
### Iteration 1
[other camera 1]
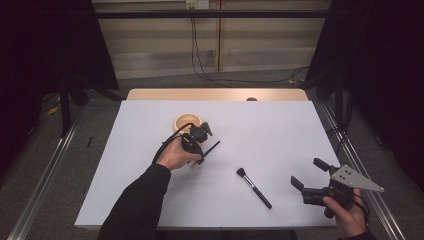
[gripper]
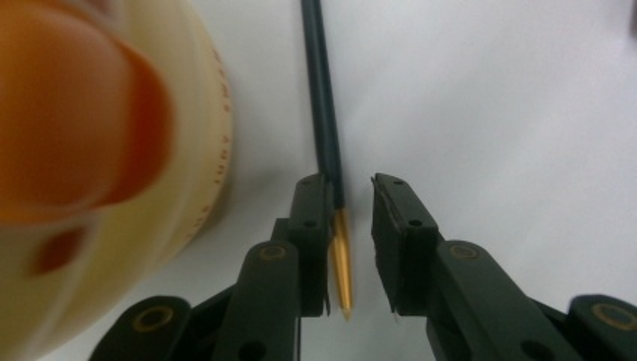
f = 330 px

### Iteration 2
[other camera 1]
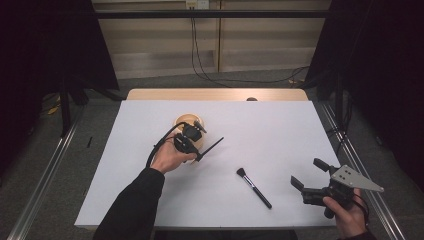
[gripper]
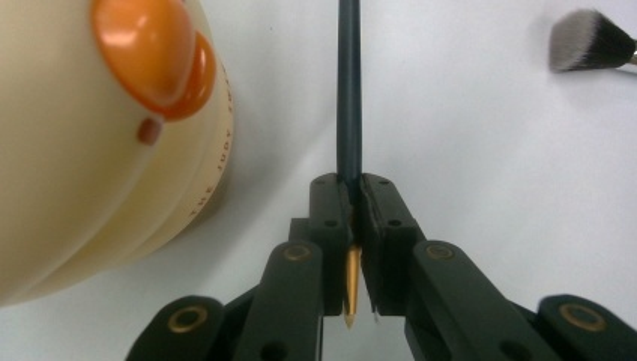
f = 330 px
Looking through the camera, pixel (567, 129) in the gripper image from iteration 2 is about 154 millimeters away.
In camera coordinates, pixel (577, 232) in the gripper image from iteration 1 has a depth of 126 millimeters.
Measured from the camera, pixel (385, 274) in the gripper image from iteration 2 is 72 millimeters away.
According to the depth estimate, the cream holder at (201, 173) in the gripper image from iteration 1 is 80 millimeters from the camera.
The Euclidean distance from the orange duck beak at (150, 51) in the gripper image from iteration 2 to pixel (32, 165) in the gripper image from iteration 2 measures 19 millimeters.
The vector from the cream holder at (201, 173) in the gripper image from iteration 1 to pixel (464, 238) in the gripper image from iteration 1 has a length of 97 millimeters.
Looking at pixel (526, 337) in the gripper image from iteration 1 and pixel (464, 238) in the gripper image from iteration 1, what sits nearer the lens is pixel (526, 337) in the gripper image from iteration 1.
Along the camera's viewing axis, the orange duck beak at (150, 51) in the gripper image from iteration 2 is 42 millimeters out.
